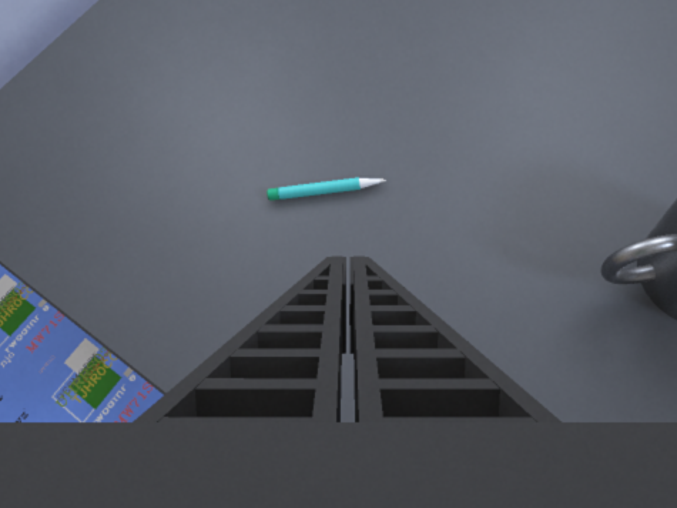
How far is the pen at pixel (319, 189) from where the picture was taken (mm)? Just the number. 433
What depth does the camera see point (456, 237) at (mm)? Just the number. 413
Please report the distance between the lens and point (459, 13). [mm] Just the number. 496
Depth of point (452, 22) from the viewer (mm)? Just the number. 494
